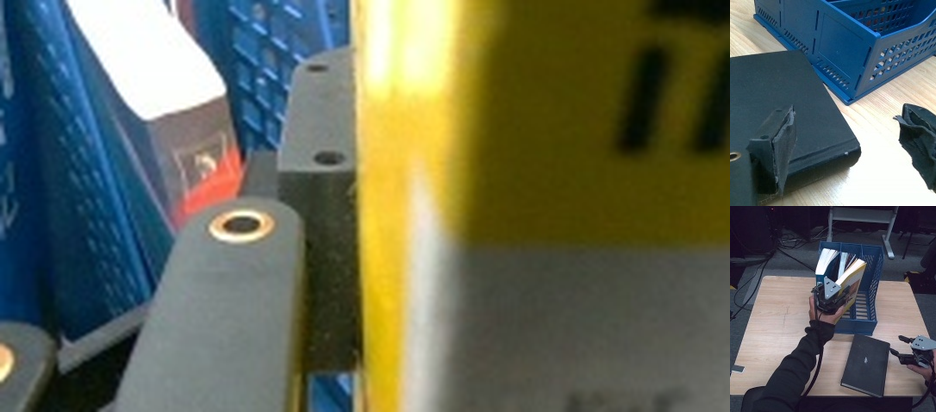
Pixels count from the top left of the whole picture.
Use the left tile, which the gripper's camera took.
<question>Between the point at (56, 307) and the point at (11, 11), what's the distance, in cm?</question>
<answer>14.5</answer>
<question>Between the point at (262, 26) and the point at (183, 59), what's the distance, in cm?</question>
<answer>15.6</answer>
<question>Between the point at (101, 142) and the point at (176, 190), what's the distance, in cm?</question>
<answer>9.7</answer>
<question>Who is nearer to the camera, the point at (11, 11) or the point at (183, 59)?</question>
<answer>point at (183, 59)</answer>
<question>How much farther away does the point at (101, 142) sit than the point at (176, 190), in cm?</question>
<answer>8.4</answer>
<question>Find how much deeper the point at (56, 307) is than the point at (323, 15) in this image. Measure in cm.</question>
<answer>9.8</answer>
<question>Depth to the point at (262, 26), please. Measure in cm.</question>
<answer>29.7</answer>
